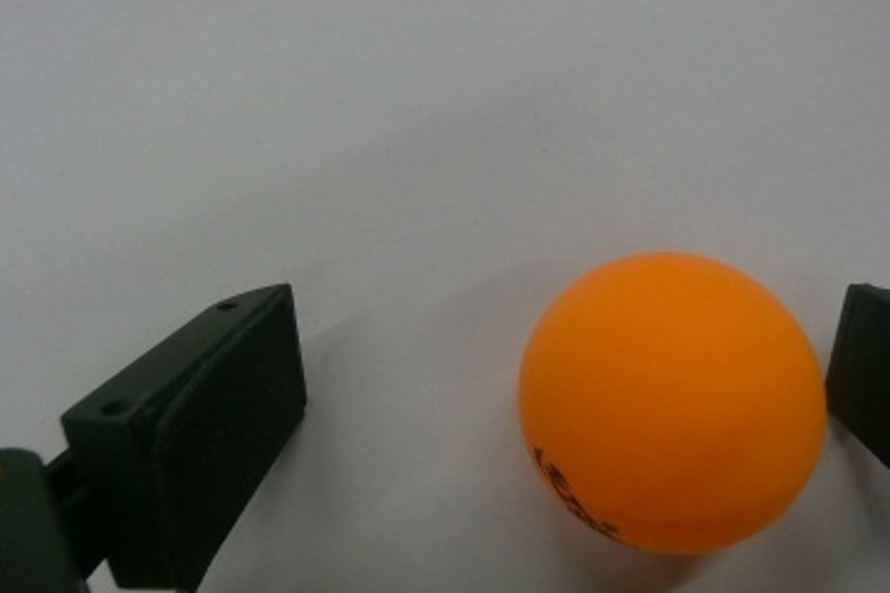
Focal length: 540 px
Query: Across, is the orange ball located at <671, 401> bigger than 8.2 cm? Return JSON.
Result: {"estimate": false}
Query: Depth estimate for the orange ball located at <671, 401>, please. [centimeters] Return JSON.
Result: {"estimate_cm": 6.0}
